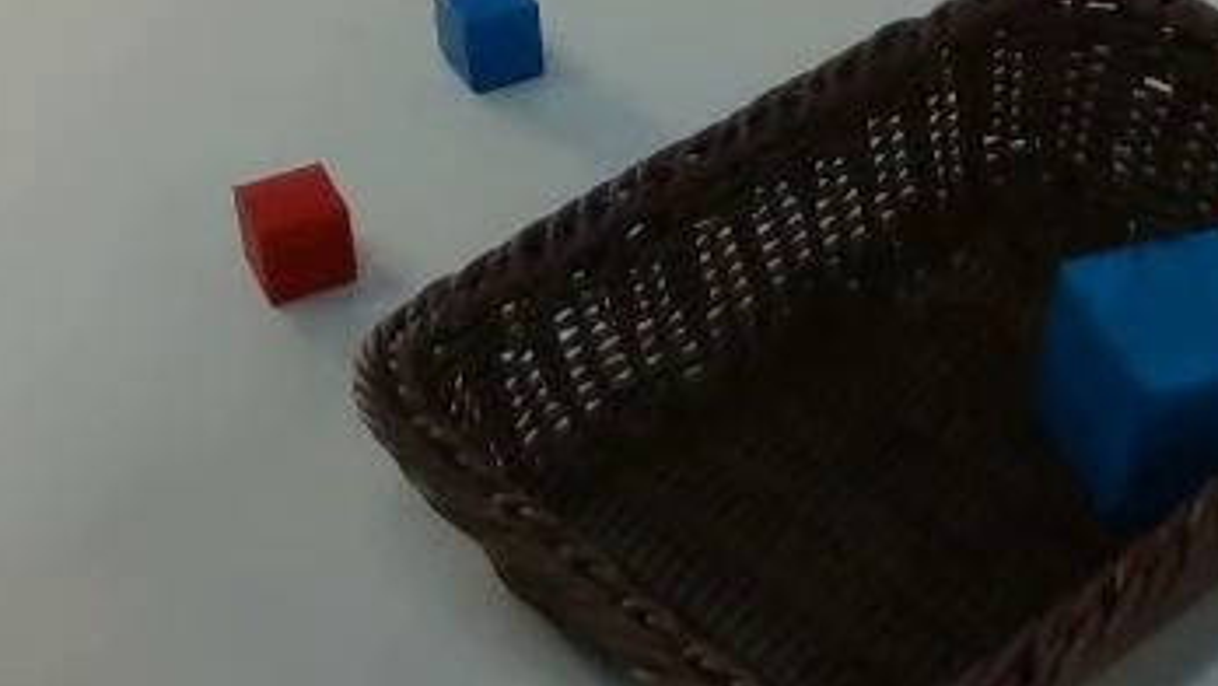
Turn the image a quarter turn anticlockwise: which of the small blue cube at (1188, 355) or the small red cube at (299, 250) is then nearer the left-hand edge? -> The small red cube.
Answer true or false: the small red cube at (299, 250) is to the right of the small blue cube at (1188, 355). -> False.
Counting objects from the left edge of the photo, would the small blue cube at (1188, 355) be counted before the small red cube at (299, 250)? -> No.
In top-left-origin pixel coordinates, would checking whether the y of the small blue cube at (1188, 355) exceeds the y of the small red cube at (299, 250) return true? -> Yes.
